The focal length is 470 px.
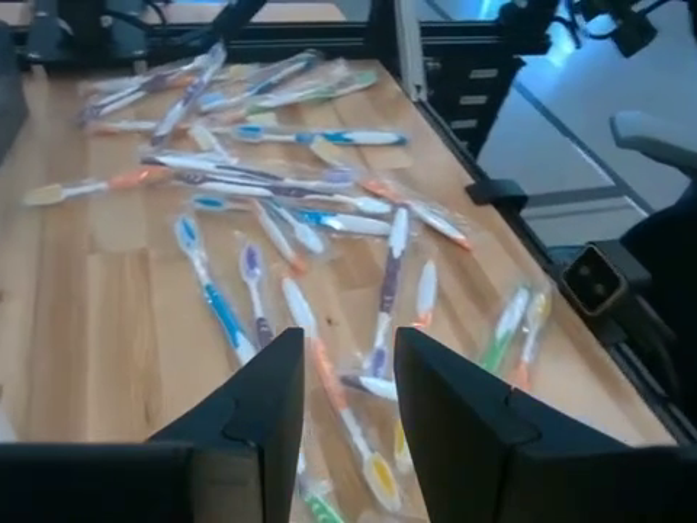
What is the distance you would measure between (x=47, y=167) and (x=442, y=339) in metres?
0.370

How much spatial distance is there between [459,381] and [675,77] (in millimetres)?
3294

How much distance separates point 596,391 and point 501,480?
1.068ft

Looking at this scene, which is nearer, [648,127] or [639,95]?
[648,127]

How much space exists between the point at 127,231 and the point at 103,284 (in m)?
0.054

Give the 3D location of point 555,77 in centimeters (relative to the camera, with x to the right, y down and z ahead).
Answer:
(113.9, -101.6, 268.5)

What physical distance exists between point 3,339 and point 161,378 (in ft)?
0.358

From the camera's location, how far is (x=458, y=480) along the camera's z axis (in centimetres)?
7.4

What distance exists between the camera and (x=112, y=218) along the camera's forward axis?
0.374 m

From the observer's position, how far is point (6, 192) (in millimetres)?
373

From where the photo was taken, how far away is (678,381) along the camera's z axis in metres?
0.350

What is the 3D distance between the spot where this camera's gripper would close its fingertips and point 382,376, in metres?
0.199

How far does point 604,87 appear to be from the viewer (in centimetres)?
265.2

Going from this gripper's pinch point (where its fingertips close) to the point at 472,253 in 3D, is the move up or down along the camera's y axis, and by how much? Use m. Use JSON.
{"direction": "up", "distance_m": 0.027}

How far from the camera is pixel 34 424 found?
258 millimetres

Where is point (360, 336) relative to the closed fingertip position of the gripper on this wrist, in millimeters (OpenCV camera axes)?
(6, 34, 229)

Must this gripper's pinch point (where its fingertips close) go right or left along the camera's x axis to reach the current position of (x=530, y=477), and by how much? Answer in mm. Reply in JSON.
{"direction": "right", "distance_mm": 19}

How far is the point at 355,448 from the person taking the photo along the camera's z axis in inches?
11.01

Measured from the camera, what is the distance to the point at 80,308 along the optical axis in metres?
0.314

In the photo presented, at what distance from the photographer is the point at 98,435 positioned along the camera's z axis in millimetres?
261

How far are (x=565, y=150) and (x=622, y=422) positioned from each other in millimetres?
2077

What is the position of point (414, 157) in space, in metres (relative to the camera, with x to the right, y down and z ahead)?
(0.068, -0.108, 0.499)

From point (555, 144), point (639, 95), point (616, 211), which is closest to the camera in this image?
point (616, 211)

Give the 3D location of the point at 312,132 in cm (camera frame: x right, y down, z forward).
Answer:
(-3.8, -13.3, 48.8)

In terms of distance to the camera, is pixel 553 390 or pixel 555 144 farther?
pixel 555 144

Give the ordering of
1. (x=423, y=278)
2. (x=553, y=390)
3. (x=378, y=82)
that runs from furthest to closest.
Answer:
(x=378, y=82) > (x=423, y=278) > (x=553, y=390)

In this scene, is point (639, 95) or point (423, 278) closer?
point (423, 278)
